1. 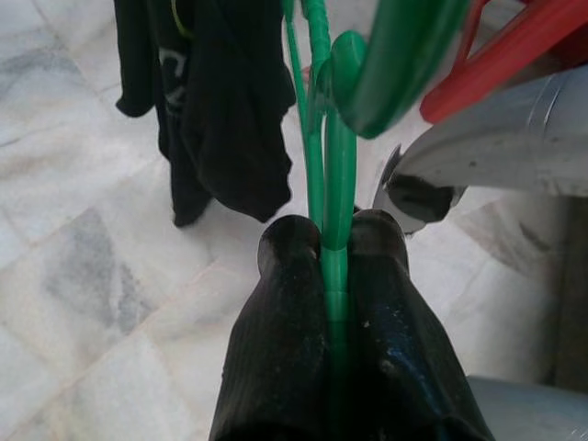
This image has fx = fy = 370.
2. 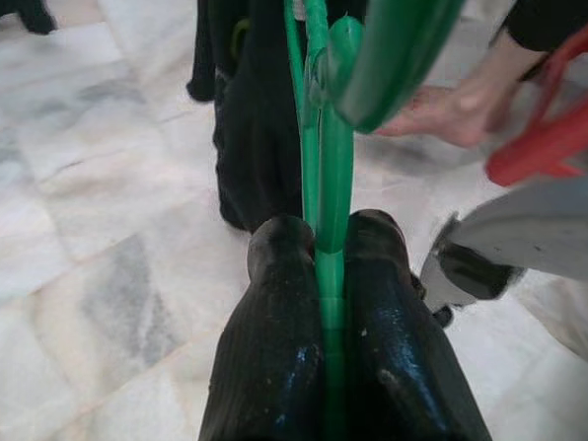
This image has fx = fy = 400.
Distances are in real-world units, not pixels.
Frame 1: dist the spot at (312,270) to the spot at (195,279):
70.8 centimeters
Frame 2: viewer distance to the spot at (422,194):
85.4 centimeters
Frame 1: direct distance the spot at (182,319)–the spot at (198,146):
46.4 centimeters
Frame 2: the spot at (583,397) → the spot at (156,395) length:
85.2 centimeters
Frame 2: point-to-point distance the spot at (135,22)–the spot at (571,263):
96.3 centimeters
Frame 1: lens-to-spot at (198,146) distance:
36.8 centimeters
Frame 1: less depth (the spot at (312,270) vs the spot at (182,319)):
the spot at (312,270)
